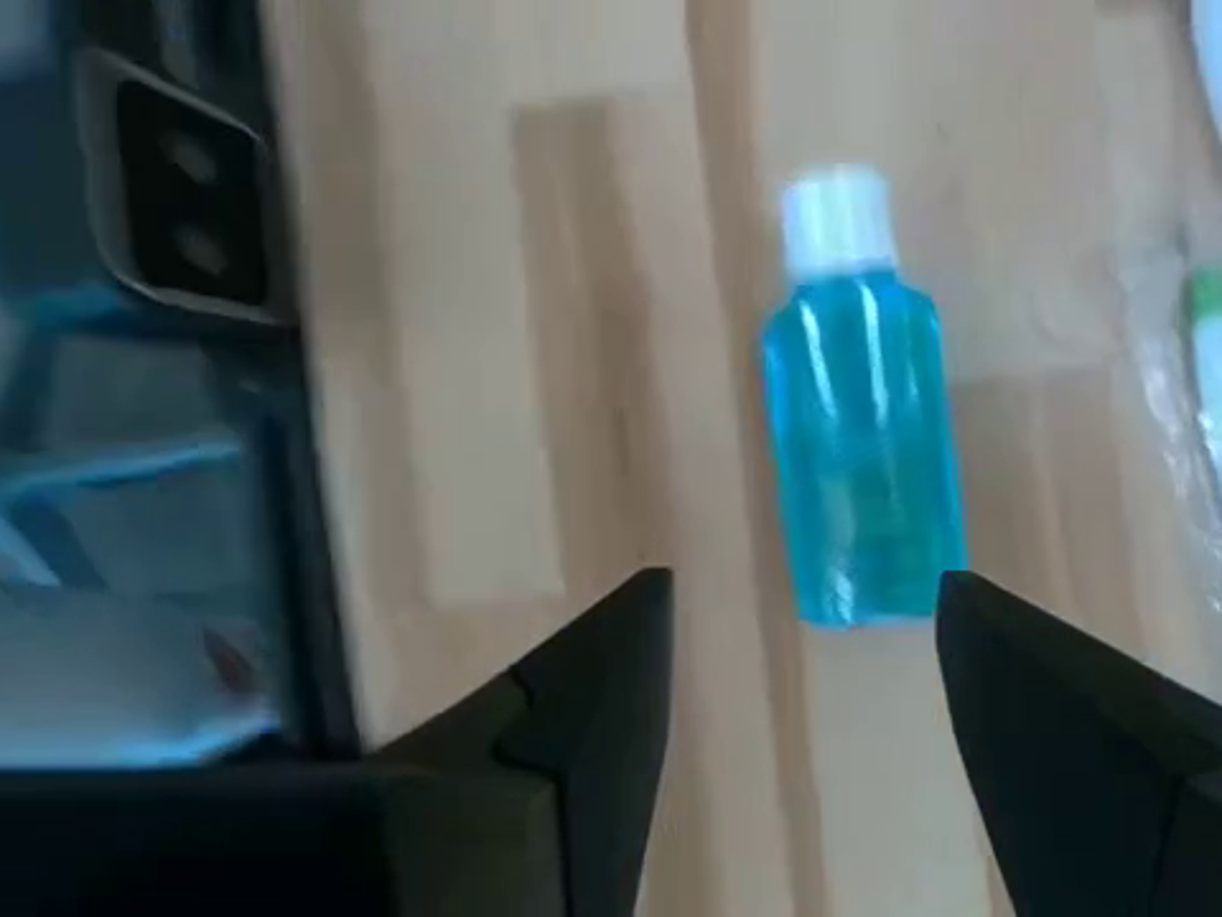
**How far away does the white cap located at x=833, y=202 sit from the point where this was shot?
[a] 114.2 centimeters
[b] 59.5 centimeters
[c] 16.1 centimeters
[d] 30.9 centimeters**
[c] 16.1 centimeters

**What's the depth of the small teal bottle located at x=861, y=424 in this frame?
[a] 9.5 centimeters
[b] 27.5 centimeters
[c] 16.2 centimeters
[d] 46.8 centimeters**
[c] 16.2 centimeters

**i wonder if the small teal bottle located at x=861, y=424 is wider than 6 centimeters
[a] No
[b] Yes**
[a] No

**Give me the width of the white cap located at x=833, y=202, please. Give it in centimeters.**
2.1 centimeters

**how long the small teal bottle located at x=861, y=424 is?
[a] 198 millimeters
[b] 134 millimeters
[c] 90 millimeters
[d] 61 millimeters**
[c] 90 millimeters

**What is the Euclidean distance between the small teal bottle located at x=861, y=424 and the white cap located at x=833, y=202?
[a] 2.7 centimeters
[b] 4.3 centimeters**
[b] 4.3 centimeters

